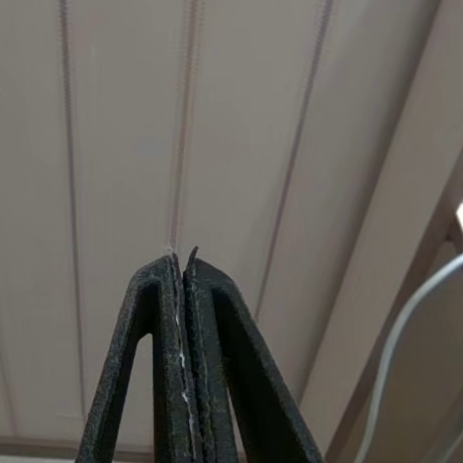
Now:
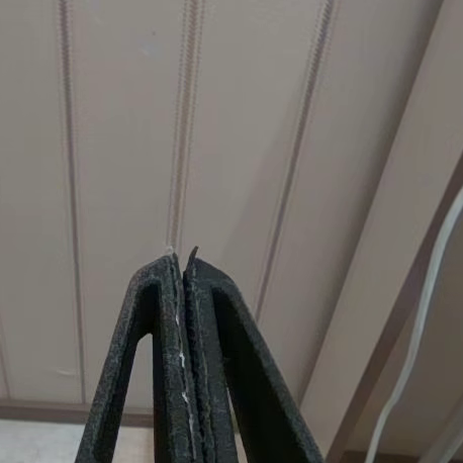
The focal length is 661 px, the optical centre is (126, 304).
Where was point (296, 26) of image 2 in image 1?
[273, 134]
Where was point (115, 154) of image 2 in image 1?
[113, 233]
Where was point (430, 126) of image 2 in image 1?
[387, 230]
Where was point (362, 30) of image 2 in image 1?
[330, 138]
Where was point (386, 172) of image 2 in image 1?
[354, 254]
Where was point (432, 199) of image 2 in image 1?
[387, 297]
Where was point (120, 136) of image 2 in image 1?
[118, 219]
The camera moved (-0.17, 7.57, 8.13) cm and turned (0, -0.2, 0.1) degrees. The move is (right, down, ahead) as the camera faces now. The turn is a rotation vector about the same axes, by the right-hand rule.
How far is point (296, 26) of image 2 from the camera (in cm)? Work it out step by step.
Same point in image 1: (273, 134)
Lens distortion: small
Without the rotation = (273, 134) rotated by (0, 0.2, -0.1) degrees = (275, 134)
Parallax in y = 134 - 26 = 108 px
Pixels from centre = 134 - 304 = -170 px
Depth = (focal length * move down - pixels from centre * move ahead) / parallax = (661 * 7.57 - (-170) * 8.13) / 108 = (5003.77 - (-1382.1)) / 108 = 6385.87 / 108 = 59.1 cm
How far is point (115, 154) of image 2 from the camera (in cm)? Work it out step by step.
Same point in image 1: (113, 233)
Lens distortion: small
Without the rotation = (113, 233) rotated by (0, 0.2, -0.1) degrees = (115, 233)
Parallax in y = 233 - 154 = 79 px
Pixels from centre = 233 - 304 = -71 px
Depth = (focal length * move down - pixels from centre * move ahead) / parallax = (661 * 7.57 - (-71) * 8.13) / 79 = (5003.77 - (-577.23)) / 79 = 5581 / 79 = 70.6 cm
